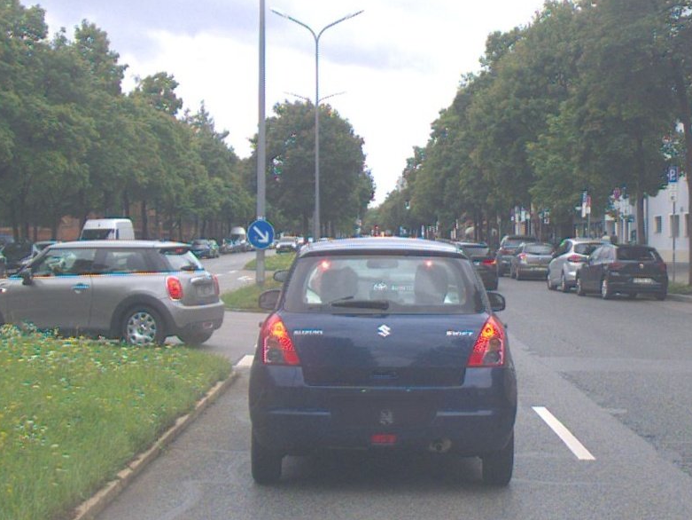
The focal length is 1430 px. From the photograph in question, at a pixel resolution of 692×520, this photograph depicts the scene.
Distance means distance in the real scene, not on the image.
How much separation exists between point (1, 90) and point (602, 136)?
935 inches

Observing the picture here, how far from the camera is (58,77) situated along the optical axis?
62503mm

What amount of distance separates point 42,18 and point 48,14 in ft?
1.01

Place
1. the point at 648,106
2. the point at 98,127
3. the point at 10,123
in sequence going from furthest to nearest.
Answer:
the point at 98,127 > the point at 10,123 > the point at 648,106

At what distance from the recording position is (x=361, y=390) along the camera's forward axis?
8580 mm

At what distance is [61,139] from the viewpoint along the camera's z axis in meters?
65.5

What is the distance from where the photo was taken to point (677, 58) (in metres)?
36.9

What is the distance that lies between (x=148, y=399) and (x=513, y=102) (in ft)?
176

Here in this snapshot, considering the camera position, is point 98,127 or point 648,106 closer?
point 648,106

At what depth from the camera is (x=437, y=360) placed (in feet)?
28.4

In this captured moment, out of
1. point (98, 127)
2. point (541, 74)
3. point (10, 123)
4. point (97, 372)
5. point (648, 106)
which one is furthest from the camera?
point (98, 127)

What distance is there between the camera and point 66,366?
12.8 m

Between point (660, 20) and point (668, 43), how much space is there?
0.77 meters

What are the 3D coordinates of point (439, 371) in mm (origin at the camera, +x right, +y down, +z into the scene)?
(561, 638, 8612)

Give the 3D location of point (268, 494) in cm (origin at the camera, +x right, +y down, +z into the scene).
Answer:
(-46, 134, 863)

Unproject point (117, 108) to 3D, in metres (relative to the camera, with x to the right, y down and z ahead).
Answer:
(-11.88, -7.50, 75.34)

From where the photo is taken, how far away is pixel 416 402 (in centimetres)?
865

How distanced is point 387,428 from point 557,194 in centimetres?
5087

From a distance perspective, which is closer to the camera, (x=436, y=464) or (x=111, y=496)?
(x=111, y=496)

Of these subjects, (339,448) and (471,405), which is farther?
(339,448)

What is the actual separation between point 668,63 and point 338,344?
33.2 m

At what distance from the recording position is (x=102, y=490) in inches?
323

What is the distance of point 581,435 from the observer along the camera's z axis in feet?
37.1
